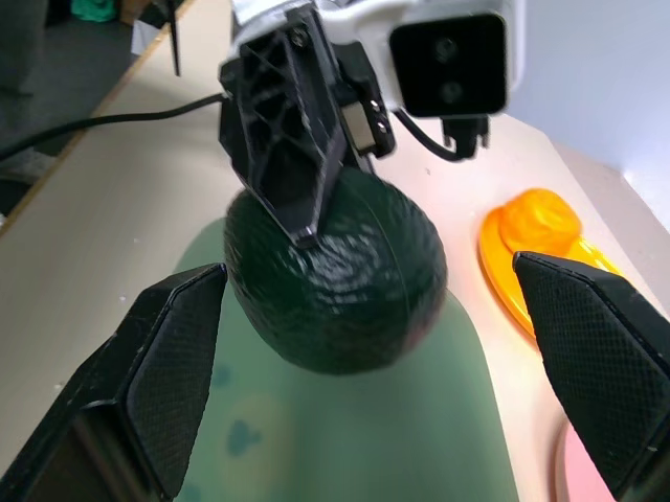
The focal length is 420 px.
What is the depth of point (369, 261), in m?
0.084
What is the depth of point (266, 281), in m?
0.088
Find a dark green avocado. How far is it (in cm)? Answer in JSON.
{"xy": [340, 305], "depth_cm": 8.3}
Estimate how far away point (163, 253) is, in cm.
23.1
